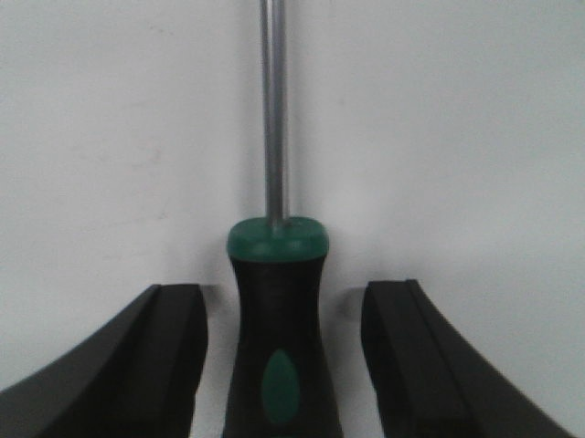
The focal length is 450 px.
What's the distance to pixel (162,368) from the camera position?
3.2 inches
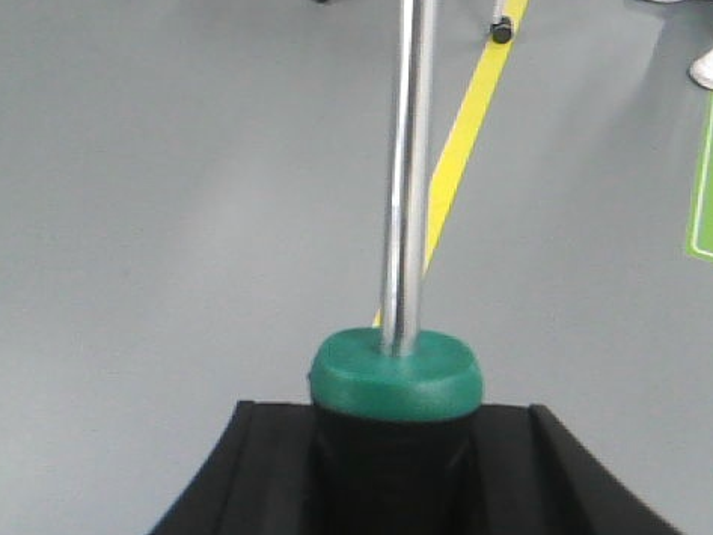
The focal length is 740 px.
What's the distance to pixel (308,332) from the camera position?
52.1 inches
